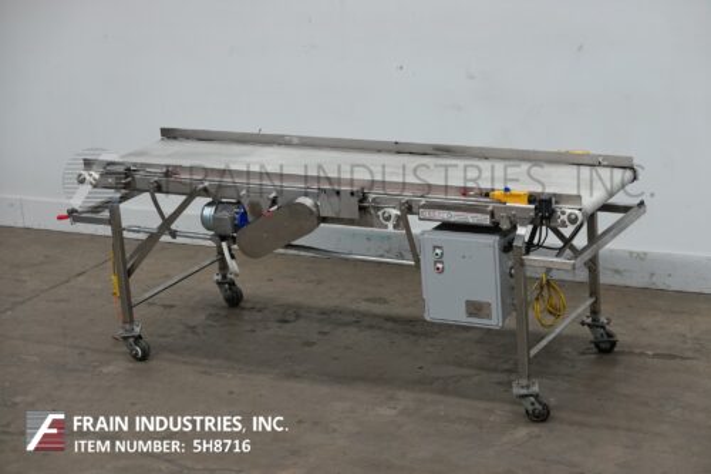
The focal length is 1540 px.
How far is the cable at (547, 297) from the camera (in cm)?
613.9
